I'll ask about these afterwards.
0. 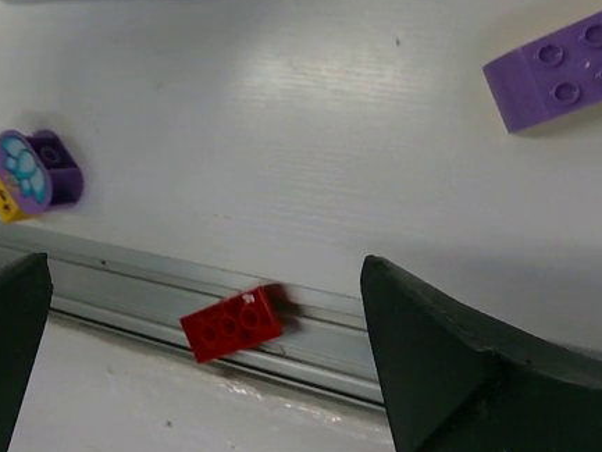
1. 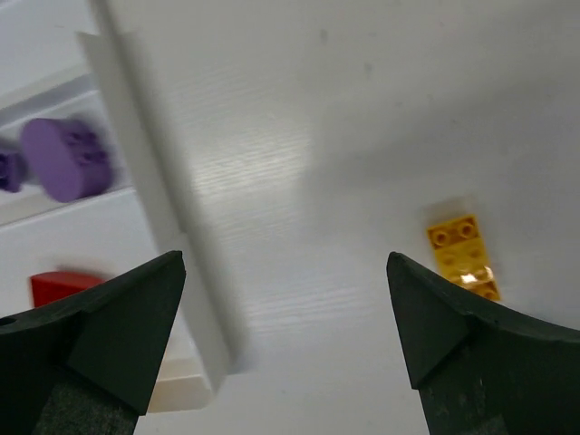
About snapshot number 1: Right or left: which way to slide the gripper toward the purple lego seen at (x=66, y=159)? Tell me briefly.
Left, I think.
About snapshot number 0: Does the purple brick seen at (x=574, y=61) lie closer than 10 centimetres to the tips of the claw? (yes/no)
no
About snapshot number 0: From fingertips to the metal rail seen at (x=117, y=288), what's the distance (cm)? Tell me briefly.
About 25.4 centimetres from the metal rail seen at (x=117, y=288).
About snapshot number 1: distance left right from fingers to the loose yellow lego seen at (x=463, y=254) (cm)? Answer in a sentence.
That's 11.3 centimetres to the right.
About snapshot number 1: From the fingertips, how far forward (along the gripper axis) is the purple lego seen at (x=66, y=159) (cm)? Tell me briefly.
Something like 10.8 centimetres.
